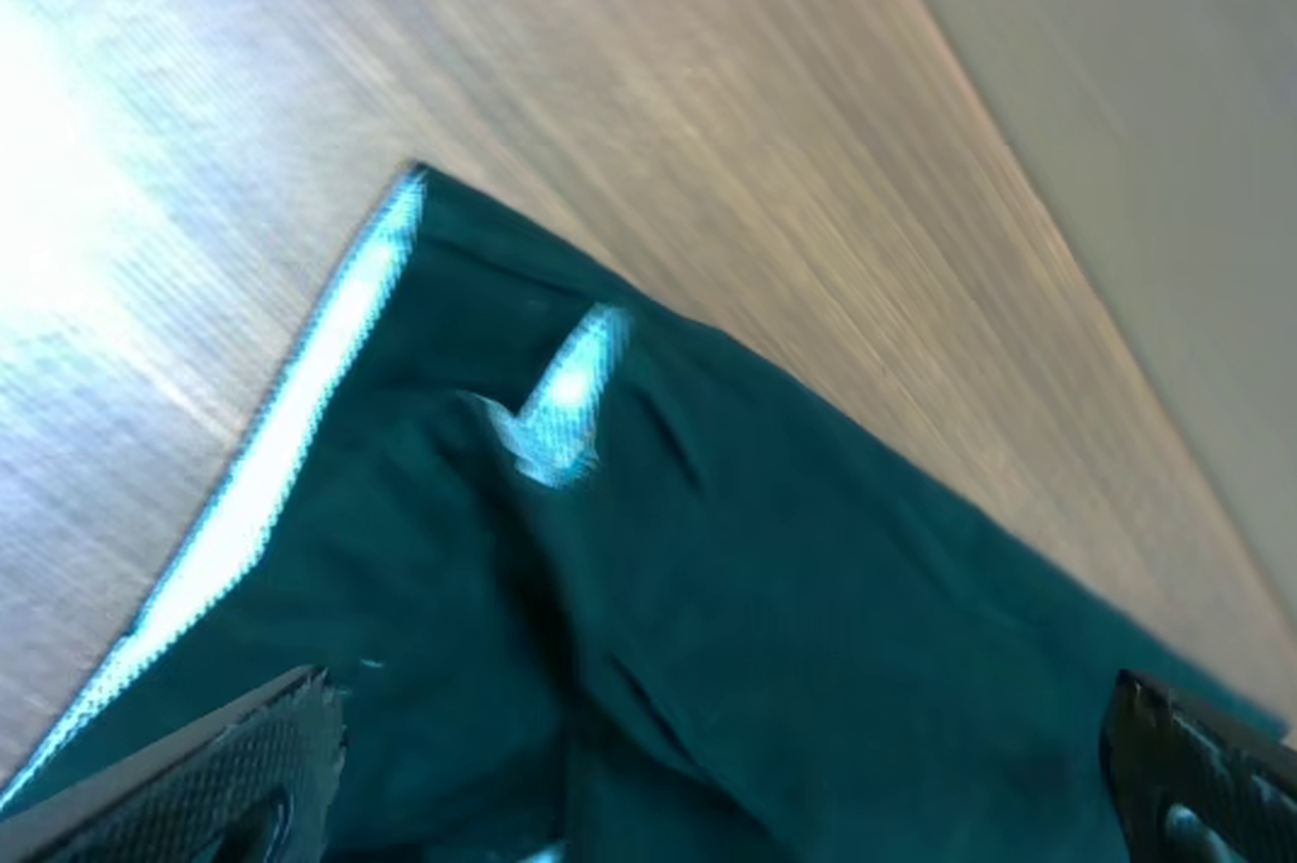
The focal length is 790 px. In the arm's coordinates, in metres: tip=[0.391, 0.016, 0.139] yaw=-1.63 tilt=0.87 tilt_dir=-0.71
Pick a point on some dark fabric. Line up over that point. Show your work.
Dark fabric: pixel (713, 655)
Where the gripper would land: (405, 633)
Error right in the picture ≈ 0.105 m
Error up in the picture ≈ -0.011 m
Picture right, in the arm's axes = (cos(yaw), sin(yaw)) = (cos(-1.63), sin(-1.63)) = (-0.059, -0.998)
Picture up, in the arm's axes = (-sin(yaw), cos(yaw)) = (0.998, -0.059)
Move = error right * picture right + error up * picture up = 0.105 * (-0.059, -0.998) + (-0.011) * (0.998, -0.059) = (-0.017, -0.104) m
New position = tip + move = (0.391, 0.016) + (-0.017, -0.104) = (0.374, -0.088) m
Length of the move = sqrt((-0.017)^2 + (-0.104)^2) = 0.105 m
Lined up already (within 0.02 m)? 0.105 >= 0.02, so no
